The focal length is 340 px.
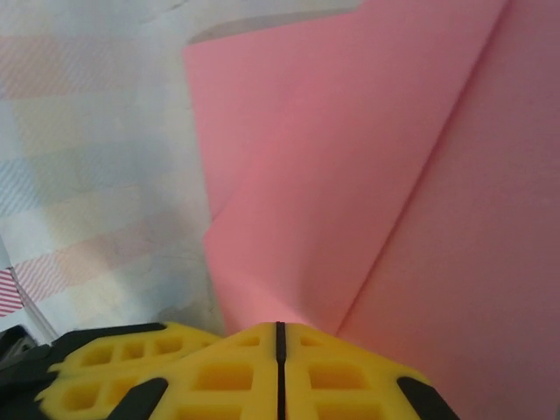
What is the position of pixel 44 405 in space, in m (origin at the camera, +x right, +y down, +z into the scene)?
(-0.068, 0.057, 0.100)

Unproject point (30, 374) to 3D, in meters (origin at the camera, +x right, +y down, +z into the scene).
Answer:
(-0.080, 0.054, 0.111)

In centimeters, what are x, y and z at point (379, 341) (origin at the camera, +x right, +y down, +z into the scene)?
(2.6, 3.3, 8.6)

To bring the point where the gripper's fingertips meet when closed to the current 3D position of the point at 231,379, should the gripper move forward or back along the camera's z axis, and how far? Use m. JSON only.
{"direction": "back", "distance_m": 0.022}

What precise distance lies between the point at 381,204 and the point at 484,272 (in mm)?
23

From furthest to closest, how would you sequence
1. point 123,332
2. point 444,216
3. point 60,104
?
point 60,104
point 123,332
point 444,216

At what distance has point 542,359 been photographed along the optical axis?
61 millimetres

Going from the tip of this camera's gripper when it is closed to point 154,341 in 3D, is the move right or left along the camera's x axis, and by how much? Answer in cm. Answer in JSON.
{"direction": "left", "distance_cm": 4.7}

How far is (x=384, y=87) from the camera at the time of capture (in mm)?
64

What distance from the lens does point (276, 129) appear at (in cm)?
8.5

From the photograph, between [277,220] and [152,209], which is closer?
[277,220]

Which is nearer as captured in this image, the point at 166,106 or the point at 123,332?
the point at 166,106

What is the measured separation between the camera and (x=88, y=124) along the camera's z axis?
0.162m

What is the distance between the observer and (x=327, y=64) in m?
0.071

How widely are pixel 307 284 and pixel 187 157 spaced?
0.058 m

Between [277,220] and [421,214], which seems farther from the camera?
[277,220]

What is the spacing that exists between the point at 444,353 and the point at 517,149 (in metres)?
0.046

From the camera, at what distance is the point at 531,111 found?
51 mm

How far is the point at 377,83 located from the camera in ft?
0.213

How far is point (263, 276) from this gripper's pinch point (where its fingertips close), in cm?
2.2

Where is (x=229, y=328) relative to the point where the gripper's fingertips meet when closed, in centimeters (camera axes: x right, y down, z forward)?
(-2.0, 1.1, 4.2)

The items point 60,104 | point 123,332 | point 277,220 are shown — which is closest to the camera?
point 277,220

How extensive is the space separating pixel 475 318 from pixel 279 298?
0.056m

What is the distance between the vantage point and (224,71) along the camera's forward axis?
9.1cm

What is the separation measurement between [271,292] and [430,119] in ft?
0.230

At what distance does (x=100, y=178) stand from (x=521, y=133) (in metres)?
0.176

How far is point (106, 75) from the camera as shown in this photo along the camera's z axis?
0.443ft
